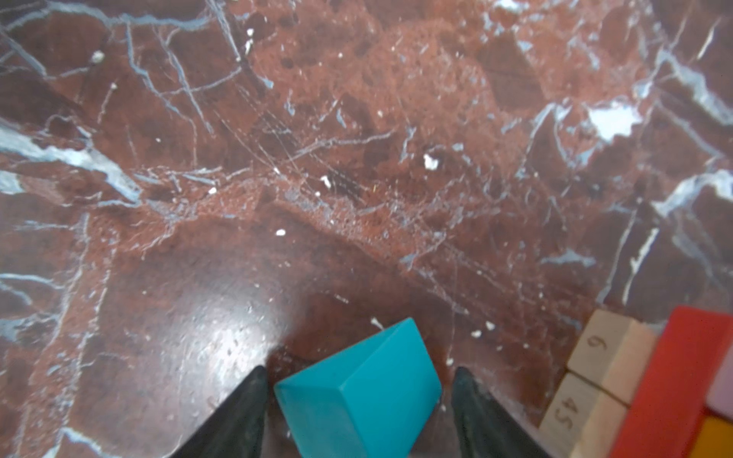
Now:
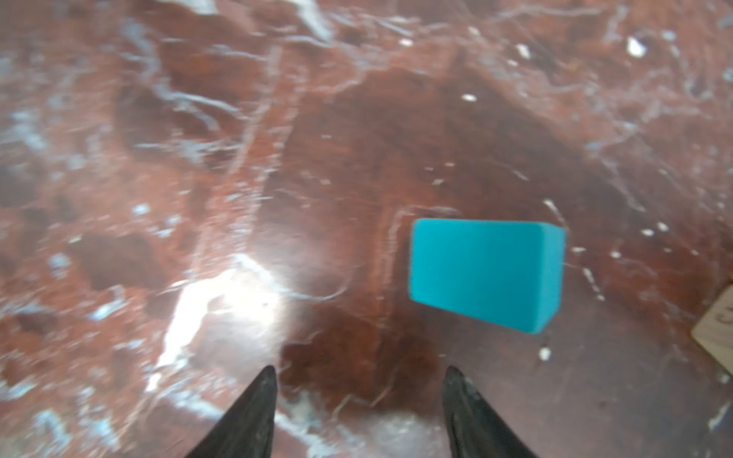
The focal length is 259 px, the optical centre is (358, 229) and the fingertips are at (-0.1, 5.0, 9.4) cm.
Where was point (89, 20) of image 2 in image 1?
out of view
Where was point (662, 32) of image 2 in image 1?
[451, 144]
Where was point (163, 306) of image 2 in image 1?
out of view
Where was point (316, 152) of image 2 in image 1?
[135, 310]
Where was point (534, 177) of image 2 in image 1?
[356, 298]
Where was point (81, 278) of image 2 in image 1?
out of view
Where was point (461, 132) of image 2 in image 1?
[277, 267]
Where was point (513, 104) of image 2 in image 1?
[324, 232]
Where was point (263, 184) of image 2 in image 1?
[84, 351]
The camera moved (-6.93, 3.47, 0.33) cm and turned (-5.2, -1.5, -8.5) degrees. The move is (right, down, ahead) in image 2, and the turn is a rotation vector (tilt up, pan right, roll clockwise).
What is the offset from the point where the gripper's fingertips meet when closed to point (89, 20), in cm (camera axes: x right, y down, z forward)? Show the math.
In image 1: out of view, so can't triangulate
Estimated depth ≈ 9.7 cm
Right of the camera ≈ -10.1 cm
Down from the camera ≈ -7.4 cm
From the fingertips = (right, down, depth) - fingertips = (-10.1, -7.4, 9.7) - (-0.1, 5.0, 9.4) = (-10.0, -12.4, 0.3) cm
Is that point where the fingertips would close? no
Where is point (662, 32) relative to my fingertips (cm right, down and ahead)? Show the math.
In image 1: (451, 144)
Lens distortion: small
Without the rotation = (451, 144) rotated by (5.2, 1.5, 8.5) degrees = (476, 132)
Disparity in x = 476 - 662 = -186 px
Pixels from centre = 476 - 358 = 118 px
Depth = (focal length × move right - pixels from centre × move ahead) / disparity = (259 × (-6.93) - 118 × 0.33) / (-186) = (-1794.87 - 38.94) / (-186) = -1833.81 / (-186) = 9.9 cm
Right of the camera ≈ 11.7 cm
Down from the camera ≈ -7.0 cm
From the fingertips = (right, down, depth) - fingertips = (11.7, -7.0, 9.9) - (-0.1, 5.0, 9.4) = (11.8, -12.0, 0.5) cm
Is that point where the fingertips would close? no
